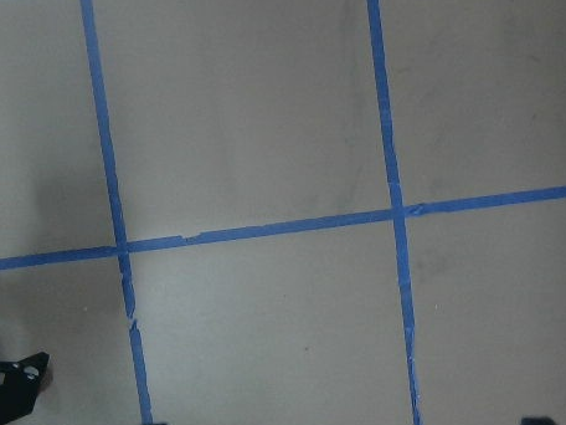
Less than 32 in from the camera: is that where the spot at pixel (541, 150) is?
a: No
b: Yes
b

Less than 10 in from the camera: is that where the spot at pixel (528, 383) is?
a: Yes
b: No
b

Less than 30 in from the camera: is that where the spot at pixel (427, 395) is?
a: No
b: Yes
b

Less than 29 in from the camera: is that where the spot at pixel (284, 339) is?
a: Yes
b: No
a

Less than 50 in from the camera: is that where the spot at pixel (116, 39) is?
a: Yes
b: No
a

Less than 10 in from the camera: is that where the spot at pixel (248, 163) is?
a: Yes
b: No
b

